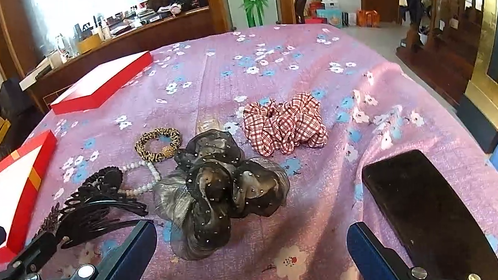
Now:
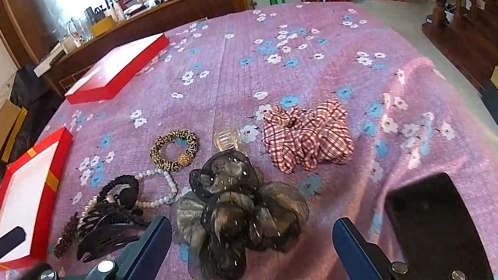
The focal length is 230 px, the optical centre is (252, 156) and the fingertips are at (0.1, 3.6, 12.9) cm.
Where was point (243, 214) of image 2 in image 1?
[227, 175]
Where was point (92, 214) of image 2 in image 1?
[75, 197]
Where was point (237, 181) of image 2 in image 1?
[221, 152]
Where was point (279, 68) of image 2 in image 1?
[257, 77]
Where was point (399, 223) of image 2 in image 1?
[379, 192]
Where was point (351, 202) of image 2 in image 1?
[329, 175]
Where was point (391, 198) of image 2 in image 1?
[368, 172]
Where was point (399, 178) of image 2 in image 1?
[373, 156]
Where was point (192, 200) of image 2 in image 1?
[176, 176]
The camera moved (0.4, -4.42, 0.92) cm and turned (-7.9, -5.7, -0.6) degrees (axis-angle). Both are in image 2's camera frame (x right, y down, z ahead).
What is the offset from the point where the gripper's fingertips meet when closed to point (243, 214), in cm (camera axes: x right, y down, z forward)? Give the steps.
Same point in image 1: (227, 175)
Lens distortion: small
Corrected for the turn = (227, 175) rotated by (7.9, 5.7, 0.6) degrees = (250, 143)
Shift in y = 143 - 214 = -71 px
Pixels from centre = 143 - 156 = -13 px
Depth = (focal length * move down - pixels from centre * move ahead) / shift = (230 * (-4.42) - (-13) * 0.92) / (-71) = (-1016.6 - (-11.96)) / (-71) = -1004.64 / (-71) = 14.1 cm
Right of the camera = (x - centre x) * depth / focal length = (243 - 252) * 14.1 / 230 = -0.6 cm
Down from the camera = (y - centre y) * depth / focal length = (214 - 156) * 14.1 / 230 = 3.6 cm
From the fingertips = (right, down, depth) - fingertips = (-0.6, 3.6, 14.1) - (0.1, 3.6, 12.9) = (-0.7, 0.0, 1.2) cm
Between the fingers? maybe
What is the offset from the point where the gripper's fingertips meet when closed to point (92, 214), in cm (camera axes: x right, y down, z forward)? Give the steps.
Same point in image 1: (75, 197)
Lens distortion: too large to triangulate
Depth: about 18.2 cm
Right of the camera: about -15.7 cm
Down from the camera: about 5.7 cm
From the fingertips = (right, down, depth) - fingertips = (-15.7, 5.7, 18.2) - (0.1, 3.6, 12.9) = (-15.8, 2.1, 5.3) cm
Between the fingers? no
